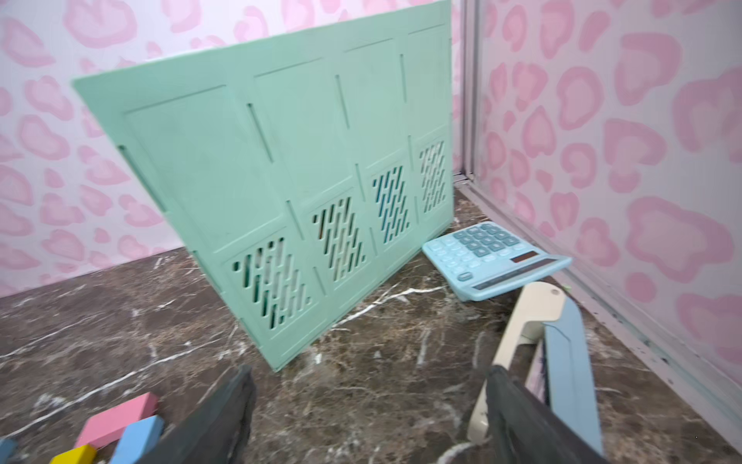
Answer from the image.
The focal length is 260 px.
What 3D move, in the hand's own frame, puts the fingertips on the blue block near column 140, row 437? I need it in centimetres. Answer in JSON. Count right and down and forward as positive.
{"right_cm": -22.1, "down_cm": 18.8, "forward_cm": 7.7}
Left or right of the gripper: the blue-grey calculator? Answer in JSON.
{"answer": "right"}
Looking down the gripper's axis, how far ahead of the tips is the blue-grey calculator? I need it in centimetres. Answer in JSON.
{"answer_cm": 20.9}
